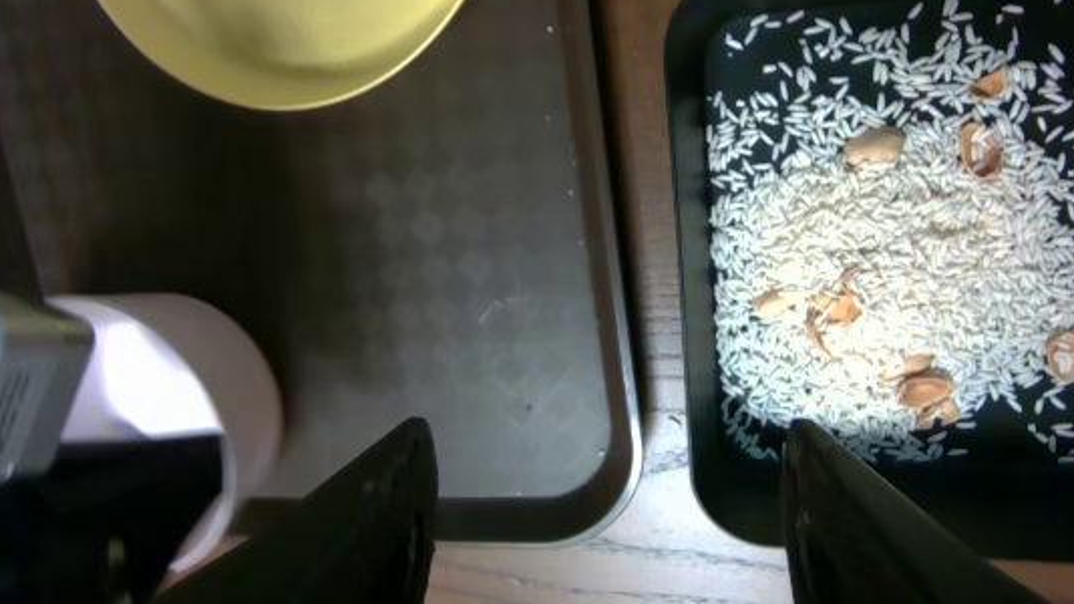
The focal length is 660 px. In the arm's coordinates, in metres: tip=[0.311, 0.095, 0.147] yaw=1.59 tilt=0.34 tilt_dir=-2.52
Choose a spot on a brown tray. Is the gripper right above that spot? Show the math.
Brown tray: pixel (387, 224)
Where the gripper would land: (682, 272)
Gap right in the picture ~ -0.121 m
Gap up in the picture ~ 0.014 m
Picture right, in the arm's axes = (cos(yaw), sin(yaw)) = (cos(1.59), sin(1.59)) = (-0.019, 1.000)
Picture up, in the arm's axes = (-sin(yaw), cos(yaw)) = (-1.000, -0.019)
Move = gap right * picture right + gap up * picture up = -0.121 * (-0.019, 1.000) + 0.014 * (-1.000, -0.019) = (-0.012, -0.121) m
Goal = tip + move = (0.311, 0.095) + (-0.012, -0.121) = (0.299, -0.026) m
Distance to move = sqrt((-0.012)**2 + (-0.121)**2) = 0.122 m
Lined up (within 0.02 m)? 0.122 >= 0.02, so no
